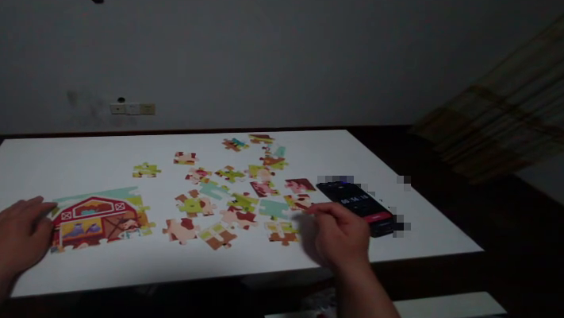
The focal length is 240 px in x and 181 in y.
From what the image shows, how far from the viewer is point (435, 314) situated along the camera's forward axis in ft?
2.40

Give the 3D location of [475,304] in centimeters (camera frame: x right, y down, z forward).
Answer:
(47.2, 50.3, 80.6)

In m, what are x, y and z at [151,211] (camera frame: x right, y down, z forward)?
(-0.221, 0.121, 0.378)

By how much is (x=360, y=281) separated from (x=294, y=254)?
0.308 feet

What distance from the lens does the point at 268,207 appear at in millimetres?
474

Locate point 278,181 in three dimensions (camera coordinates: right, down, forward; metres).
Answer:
(-0.010, 0.063, 0.545)

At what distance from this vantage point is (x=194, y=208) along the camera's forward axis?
414 mm

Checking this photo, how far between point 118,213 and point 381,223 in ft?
1.55

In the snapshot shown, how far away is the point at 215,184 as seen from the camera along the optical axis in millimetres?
480

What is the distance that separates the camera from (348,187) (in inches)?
22.92

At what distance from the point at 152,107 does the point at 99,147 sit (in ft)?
2.86

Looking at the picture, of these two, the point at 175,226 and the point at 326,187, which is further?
the point at 326,187

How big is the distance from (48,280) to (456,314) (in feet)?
3.06

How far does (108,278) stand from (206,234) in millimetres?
170

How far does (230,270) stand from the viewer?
0.34 meters

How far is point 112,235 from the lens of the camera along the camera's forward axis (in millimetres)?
317

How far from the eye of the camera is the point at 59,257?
257 mm

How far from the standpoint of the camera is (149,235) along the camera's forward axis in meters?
0.34

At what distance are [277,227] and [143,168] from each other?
30.6 centimetres
